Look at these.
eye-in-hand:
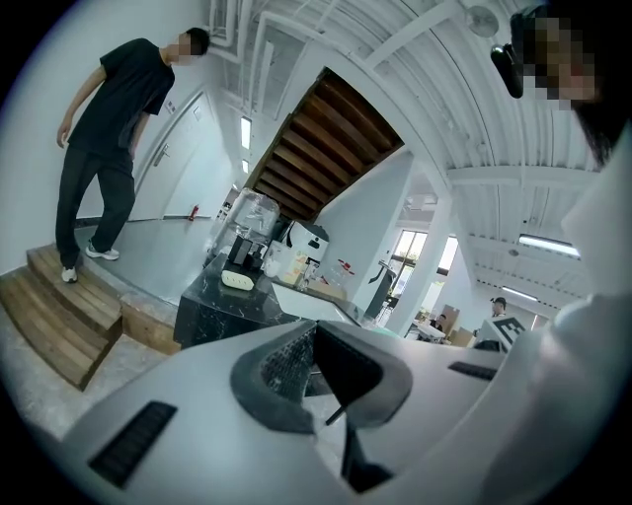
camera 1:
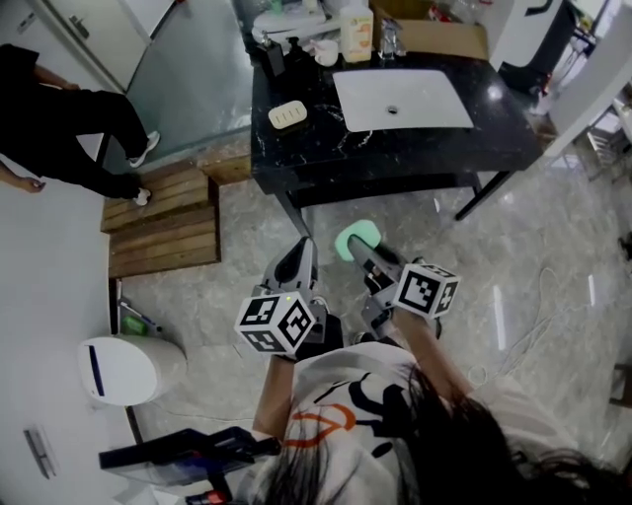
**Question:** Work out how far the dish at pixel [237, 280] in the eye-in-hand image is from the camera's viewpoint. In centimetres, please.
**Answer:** I'd estimate 44 centimetres.

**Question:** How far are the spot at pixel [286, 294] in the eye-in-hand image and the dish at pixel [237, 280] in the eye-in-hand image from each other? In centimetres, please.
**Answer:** Approximately 26 centimetres.

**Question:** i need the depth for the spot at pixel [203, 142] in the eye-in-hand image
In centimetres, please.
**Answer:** About 183 centimetres from the camera.

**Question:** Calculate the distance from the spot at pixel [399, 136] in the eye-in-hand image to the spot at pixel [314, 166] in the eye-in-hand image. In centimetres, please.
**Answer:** About 122 centimetres.

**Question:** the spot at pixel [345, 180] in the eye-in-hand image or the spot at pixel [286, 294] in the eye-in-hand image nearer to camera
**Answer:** Going with the spot at pixel [286, 294] in the eye-in-hand image.

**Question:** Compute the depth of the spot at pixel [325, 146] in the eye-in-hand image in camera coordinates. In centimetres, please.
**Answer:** Approximately 170 centimetres.

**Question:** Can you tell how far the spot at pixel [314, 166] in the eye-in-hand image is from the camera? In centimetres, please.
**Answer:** About 203 centimetres.

